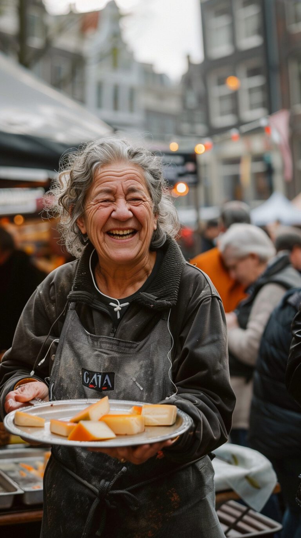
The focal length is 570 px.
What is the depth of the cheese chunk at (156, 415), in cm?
151.4
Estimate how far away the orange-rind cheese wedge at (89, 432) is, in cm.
146.2
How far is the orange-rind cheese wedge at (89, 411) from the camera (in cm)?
157.1
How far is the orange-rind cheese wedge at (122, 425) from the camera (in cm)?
150.7
